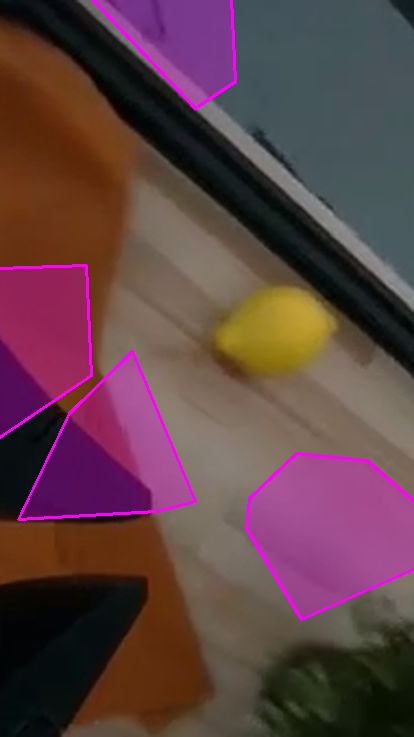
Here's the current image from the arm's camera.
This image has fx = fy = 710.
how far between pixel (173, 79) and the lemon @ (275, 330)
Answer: Best guess: 5.2 in.
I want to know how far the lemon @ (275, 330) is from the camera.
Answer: It's about 13.5 in away.
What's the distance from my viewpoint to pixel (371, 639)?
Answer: 9.6 in.
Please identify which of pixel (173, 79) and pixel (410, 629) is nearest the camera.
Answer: The closer one is pixel (410, 629).
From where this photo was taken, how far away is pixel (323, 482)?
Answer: 15.1 in from the camera.
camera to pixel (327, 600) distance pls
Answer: Depth: 14.8 in.
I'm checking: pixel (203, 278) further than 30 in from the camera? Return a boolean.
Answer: false
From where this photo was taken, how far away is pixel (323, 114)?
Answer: Looks like 56.7 in.
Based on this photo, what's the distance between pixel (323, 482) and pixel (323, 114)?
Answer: About 47.2 in, straight-line.
